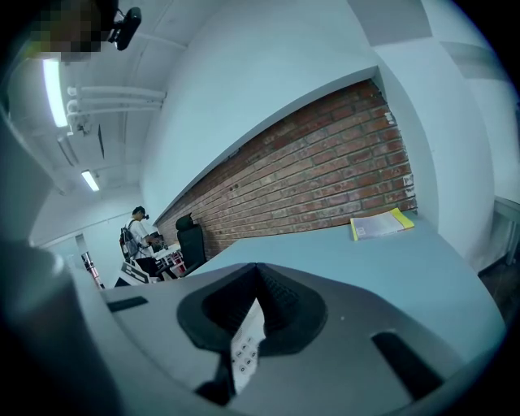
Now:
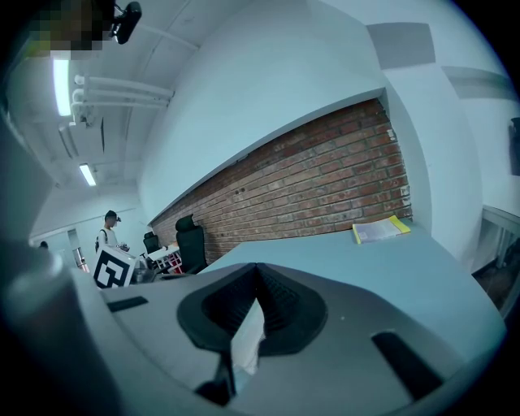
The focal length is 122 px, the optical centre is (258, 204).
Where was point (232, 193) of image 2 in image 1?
[227, 190]
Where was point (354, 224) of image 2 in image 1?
[352, 218]
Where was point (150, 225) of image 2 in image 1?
[155, 225]
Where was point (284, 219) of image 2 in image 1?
[279, 215]
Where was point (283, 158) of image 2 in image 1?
[274, 150]
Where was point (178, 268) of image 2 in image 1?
[182, 266]
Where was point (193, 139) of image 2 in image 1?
[186, 138]
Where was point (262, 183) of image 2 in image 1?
[255, 178]
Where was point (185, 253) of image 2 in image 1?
[186, 251]
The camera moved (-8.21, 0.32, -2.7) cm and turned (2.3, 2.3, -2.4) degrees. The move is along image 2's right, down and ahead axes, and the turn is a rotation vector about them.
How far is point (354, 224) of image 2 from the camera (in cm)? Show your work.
In image 1: (352, 218)
Lens distortion: too large to triangulate
Estimated depth ~ 60.2 cm
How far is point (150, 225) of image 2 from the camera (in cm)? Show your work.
In image 1: (155, 225)
Lens distortion: too large to triangulate
Estimated depth ~ 325.9 cm
